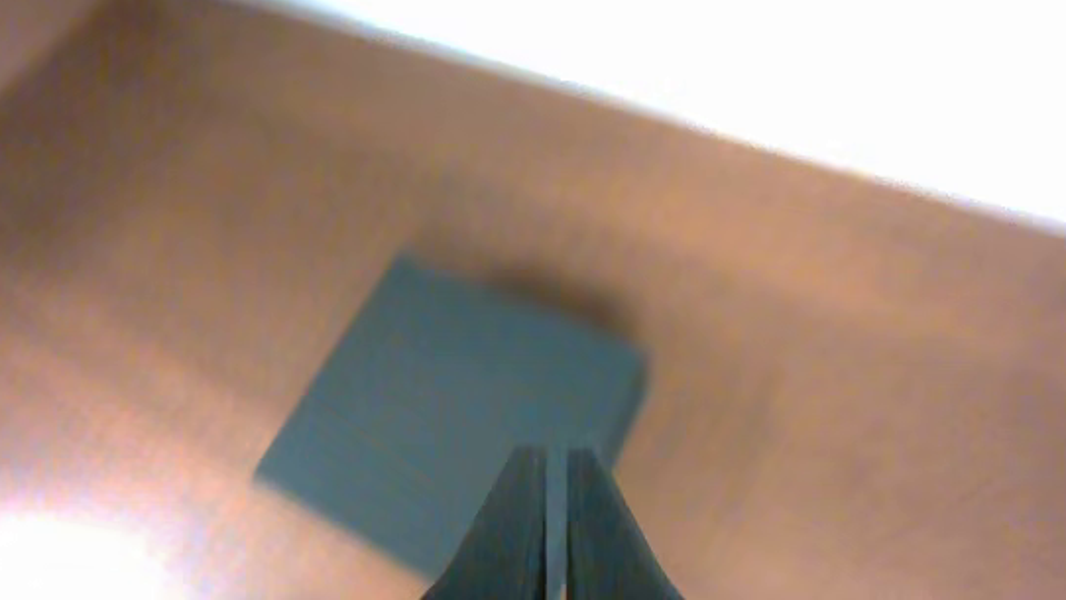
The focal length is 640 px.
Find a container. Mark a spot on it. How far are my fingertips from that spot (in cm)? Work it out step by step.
Where the fingertips would meet: pixel (553, 478), depth: about 9.5 cm
Container: pixel (447, 421), depth: about 42.1 cm
Ahead = object depth - fingertip depth = 42.1 - 9.5 = 32.6 cm
Right of the fingertips: about -7.1 cm
Down from the fingertips: about 8.3 cm
Total distance = sqrt(ahead^2 + right^2 + down^2) = sqrt(32.6^2 + (-7.1)^2 + 8.3^2) = 34.4 cm
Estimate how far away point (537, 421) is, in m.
0.412
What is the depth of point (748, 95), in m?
0.567
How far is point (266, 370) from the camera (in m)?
0.551
